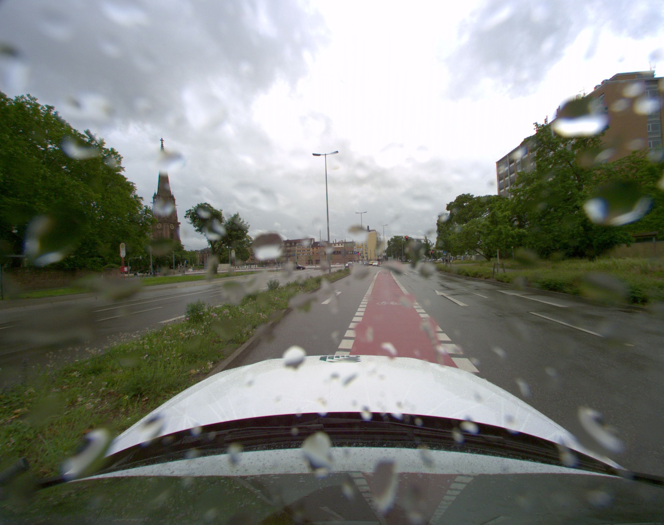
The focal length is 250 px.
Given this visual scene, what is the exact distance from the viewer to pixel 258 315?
628 cm

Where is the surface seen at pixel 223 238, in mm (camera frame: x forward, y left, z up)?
(38276, 17418, 3439)

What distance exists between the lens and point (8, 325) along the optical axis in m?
8.72

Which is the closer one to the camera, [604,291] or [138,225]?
[604,291]

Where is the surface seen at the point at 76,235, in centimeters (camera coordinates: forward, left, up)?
(2561, 2677, 262)

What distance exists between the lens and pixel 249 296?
9.69m

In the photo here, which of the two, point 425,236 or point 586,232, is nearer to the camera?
point 586,232

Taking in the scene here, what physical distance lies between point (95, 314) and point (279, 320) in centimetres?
862

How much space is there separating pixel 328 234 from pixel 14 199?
24636 millimetres

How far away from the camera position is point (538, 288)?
12035 mm

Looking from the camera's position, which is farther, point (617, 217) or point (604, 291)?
point (617, 217)

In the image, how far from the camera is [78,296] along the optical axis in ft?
51.6

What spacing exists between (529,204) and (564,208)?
3.18m

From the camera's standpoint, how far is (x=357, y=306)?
28.1ft

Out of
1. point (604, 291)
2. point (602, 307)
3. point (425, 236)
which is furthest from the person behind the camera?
point (425, 236)

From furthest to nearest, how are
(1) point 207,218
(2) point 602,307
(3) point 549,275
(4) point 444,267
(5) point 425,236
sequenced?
1. (5) point 425,236
2. (1) point 207,218
3. (4) point 444,267
4. (3) point 549,275
5. (2) point 602,307

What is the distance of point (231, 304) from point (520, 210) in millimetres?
28668

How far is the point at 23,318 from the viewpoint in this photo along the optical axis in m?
10.2

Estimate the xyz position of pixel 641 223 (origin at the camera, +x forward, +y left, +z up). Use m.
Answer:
(17.81, -21.88, 2.63)

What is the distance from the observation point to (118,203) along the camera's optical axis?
2846cm

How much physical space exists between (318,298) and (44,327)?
8825 millimetres

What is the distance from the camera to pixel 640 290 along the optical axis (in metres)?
7.47

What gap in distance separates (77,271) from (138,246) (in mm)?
7368
